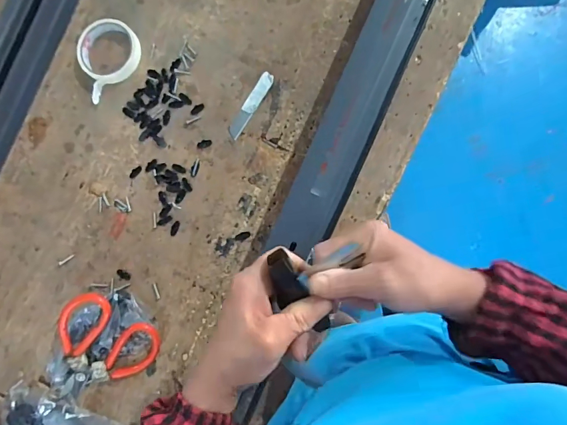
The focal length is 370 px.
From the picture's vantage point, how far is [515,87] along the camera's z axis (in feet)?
4.393

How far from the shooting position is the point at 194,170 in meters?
0.538

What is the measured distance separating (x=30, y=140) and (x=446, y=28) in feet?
2.062

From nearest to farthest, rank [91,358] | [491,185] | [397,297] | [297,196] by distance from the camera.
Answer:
1. [397,297]
2. [297,196]
3. [91,358]
4. [491,185]

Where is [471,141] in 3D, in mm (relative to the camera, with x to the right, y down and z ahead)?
(713, -270, 1437)

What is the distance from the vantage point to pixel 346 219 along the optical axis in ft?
1.692

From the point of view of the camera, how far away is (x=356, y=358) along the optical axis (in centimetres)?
38.8

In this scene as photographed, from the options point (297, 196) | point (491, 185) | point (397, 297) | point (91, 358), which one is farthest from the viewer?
point (491, 185)

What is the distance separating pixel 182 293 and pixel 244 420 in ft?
0.623

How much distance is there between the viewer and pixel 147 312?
0.527 meters

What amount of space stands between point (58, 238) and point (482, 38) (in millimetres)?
1424

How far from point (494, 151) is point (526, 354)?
1.293 meters

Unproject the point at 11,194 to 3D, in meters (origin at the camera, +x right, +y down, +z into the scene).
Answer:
(-0.415, -0.028, 0.559)

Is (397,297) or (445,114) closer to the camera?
(397,297)

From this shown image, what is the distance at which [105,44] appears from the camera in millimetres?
552

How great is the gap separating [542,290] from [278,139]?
0.356 meters

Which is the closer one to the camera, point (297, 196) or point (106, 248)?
point (297, 196)

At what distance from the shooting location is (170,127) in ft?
1.783

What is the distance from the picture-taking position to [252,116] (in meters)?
0.534

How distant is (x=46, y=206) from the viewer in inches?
21.97

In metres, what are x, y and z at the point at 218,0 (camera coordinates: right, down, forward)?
(-0.097, -0.312, 0.548)

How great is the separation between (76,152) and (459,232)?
4.914 ft
